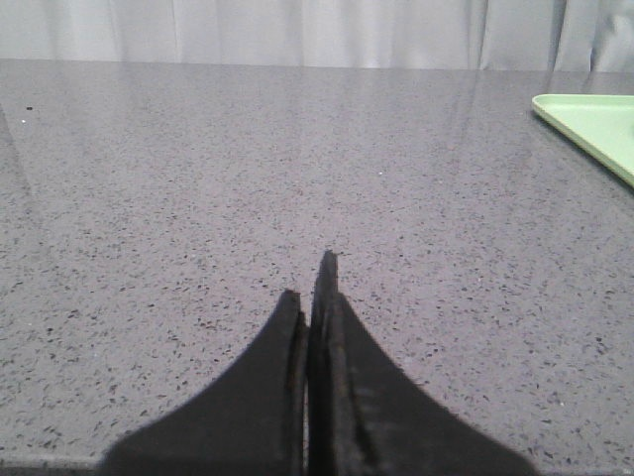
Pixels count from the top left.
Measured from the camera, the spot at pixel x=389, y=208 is 32.0 cm away.
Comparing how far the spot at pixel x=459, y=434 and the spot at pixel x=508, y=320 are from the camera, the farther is the spot at pixel x=508, y=320.
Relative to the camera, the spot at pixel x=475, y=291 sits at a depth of 24.3 cm.
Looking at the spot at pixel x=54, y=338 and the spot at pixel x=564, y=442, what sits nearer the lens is the spot at pixel x=564, y=442.
